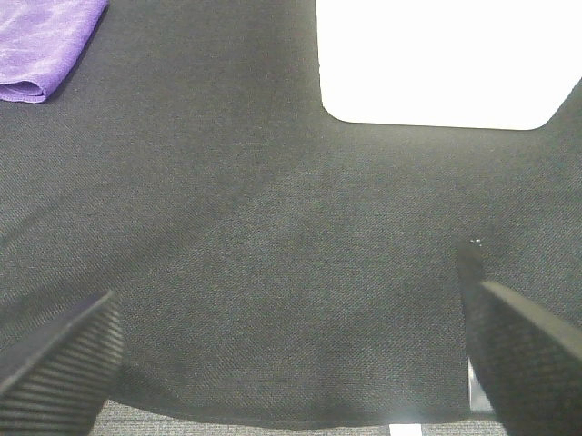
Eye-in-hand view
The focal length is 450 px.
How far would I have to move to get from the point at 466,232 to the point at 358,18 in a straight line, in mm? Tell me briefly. About 188 mm, straight-line.
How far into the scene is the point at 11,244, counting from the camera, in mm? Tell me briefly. 372 mm, roughly.
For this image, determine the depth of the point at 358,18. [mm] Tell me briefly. 330 mm or so.
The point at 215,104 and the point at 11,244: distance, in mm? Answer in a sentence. My estimate is 217 mm.
